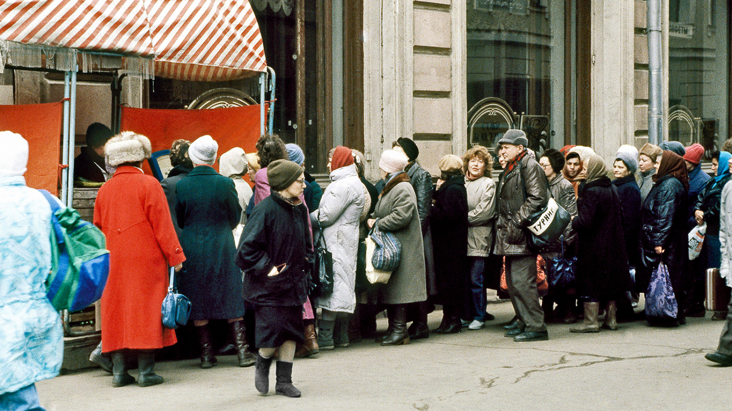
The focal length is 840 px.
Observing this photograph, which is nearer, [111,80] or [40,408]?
[40,408]

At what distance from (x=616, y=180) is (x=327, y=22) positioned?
396 centimetres

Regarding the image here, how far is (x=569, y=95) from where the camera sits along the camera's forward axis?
12680 mm

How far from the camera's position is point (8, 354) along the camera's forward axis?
3.45m

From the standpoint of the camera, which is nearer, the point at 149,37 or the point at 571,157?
the point at 149,37

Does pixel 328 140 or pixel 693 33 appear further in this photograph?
pixel 693 33

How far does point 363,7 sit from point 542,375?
5.57 meters

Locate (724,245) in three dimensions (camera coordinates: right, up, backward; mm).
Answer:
(2698, -304, -6281)

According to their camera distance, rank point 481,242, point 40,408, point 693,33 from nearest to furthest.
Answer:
point 40,408 → point 481,242 → point 693,33

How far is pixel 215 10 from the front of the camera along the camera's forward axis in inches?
285

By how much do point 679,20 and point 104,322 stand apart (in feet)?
37.3

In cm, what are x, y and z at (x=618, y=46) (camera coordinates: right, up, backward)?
(372, 234, -1229)

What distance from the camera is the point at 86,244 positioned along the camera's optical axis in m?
3.78

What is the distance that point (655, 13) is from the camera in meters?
11.9

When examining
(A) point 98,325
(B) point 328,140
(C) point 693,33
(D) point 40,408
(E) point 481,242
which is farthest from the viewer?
(C) point 693,33

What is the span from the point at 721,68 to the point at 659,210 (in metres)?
8.16

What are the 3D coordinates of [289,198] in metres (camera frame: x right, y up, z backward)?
(-0.50, 0.05, -5.44)

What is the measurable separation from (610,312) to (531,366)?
191cm

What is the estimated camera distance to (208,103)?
8984 millimetres

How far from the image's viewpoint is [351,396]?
17.7ft

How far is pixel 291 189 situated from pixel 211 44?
7.54 feet

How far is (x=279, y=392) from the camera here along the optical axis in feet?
17.7

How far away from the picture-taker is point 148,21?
6602mm
